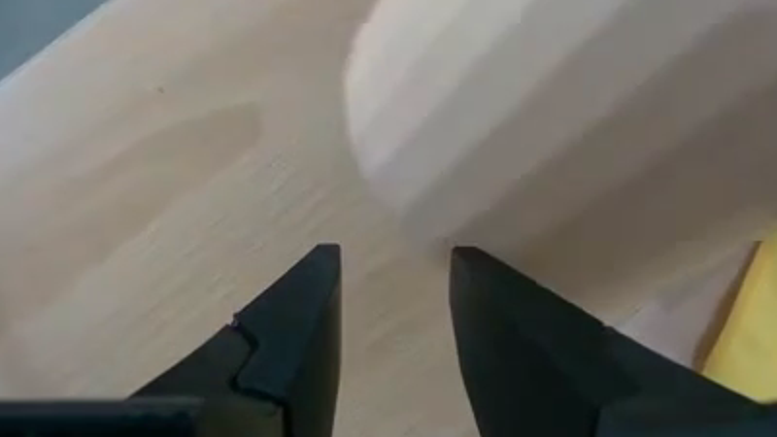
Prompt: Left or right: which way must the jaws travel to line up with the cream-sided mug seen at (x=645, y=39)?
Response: right

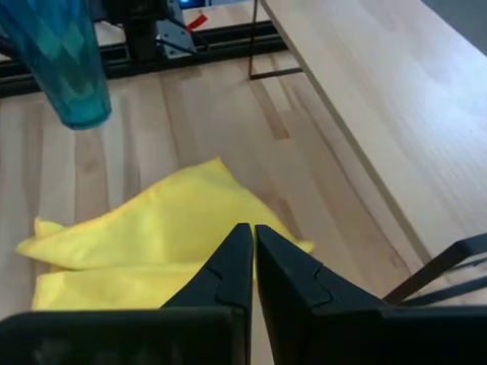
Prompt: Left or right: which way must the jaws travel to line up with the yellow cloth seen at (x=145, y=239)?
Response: left

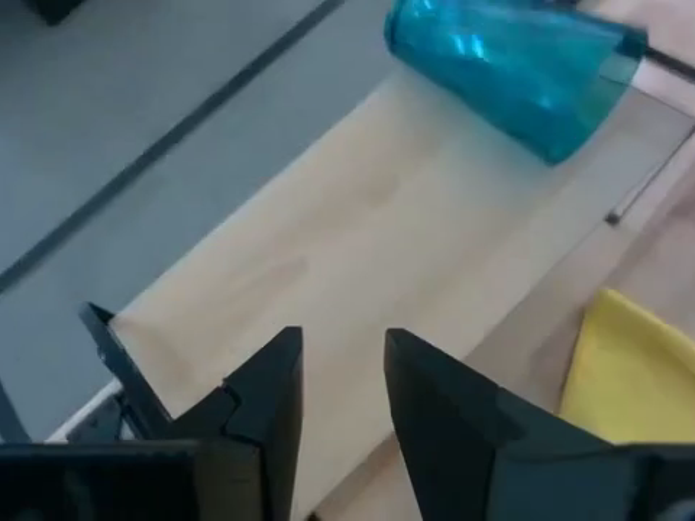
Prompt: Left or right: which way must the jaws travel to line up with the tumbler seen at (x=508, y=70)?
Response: right

